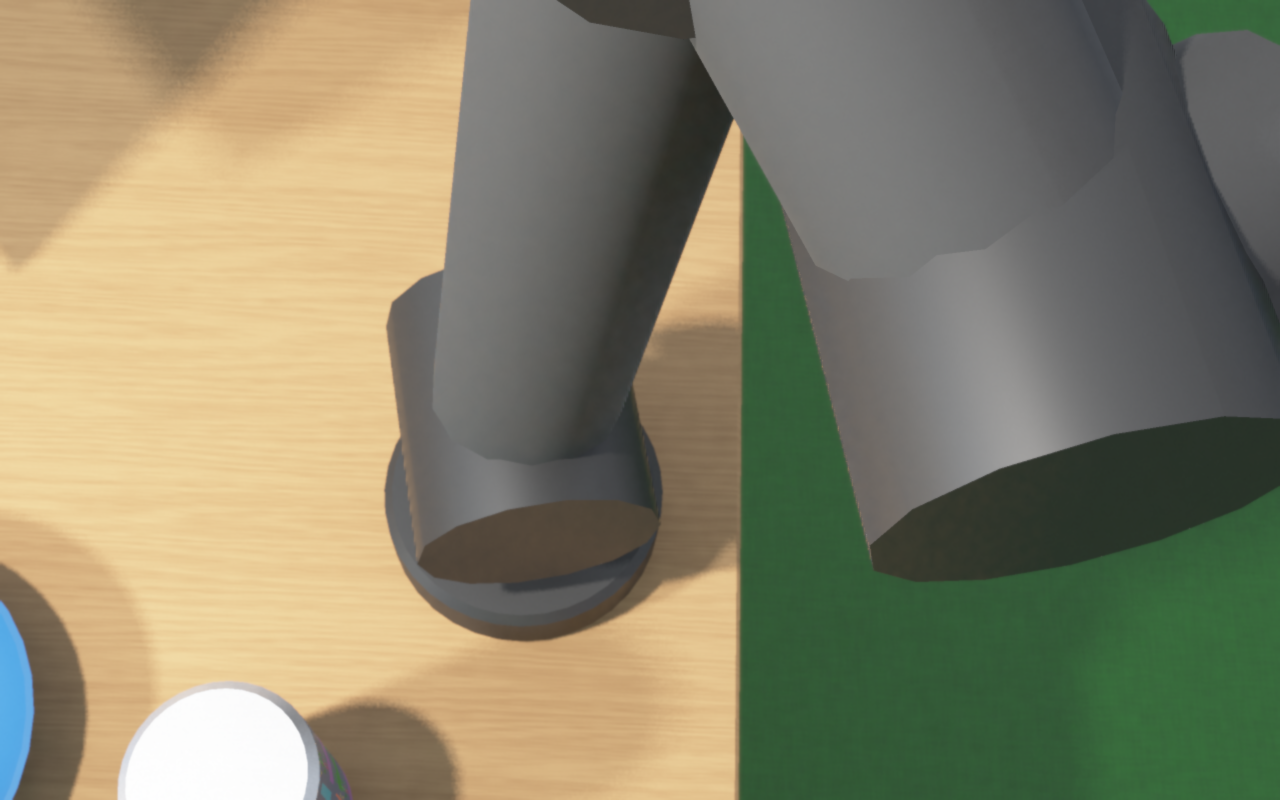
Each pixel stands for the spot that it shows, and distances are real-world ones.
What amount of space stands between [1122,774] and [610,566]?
3.397 feet

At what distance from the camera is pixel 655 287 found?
0.462 m

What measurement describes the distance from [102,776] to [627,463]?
0.283 meters

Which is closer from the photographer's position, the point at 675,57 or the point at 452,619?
the point at 675,57

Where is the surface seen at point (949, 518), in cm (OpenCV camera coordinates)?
(6.4, 2.4, 31.2)

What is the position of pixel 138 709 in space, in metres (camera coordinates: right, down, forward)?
(-0.225, 0.139, 0.677)

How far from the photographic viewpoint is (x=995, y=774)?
1.524m

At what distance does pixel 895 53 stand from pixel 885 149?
0.020 m

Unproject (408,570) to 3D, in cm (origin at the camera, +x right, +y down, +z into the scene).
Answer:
(-10.4, 7.6, 67.7)

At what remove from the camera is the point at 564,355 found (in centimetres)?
47.8

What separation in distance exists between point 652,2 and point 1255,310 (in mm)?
135

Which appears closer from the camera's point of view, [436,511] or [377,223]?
[436,511]

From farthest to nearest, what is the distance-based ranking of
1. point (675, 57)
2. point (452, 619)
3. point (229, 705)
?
1. point (452, 619)
2. point (229, 705)
3. point (675, 57)

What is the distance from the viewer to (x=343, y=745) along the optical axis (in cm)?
67.5

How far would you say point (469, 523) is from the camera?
0.561 metres

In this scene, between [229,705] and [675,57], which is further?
[229,705]

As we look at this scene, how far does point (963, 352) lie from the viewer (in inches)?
11.66

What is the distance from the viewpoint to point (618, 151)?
374mm

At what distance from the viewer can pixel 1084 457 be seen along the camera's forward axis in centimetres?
29.0

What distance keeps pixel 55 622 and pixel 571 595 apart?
9.36 inches

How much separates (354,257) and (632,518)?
0.851 feet

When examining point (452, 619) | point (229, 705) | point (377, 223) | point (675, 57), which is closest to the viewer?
point (675, 57)

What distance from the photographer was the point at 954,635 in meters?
1.579
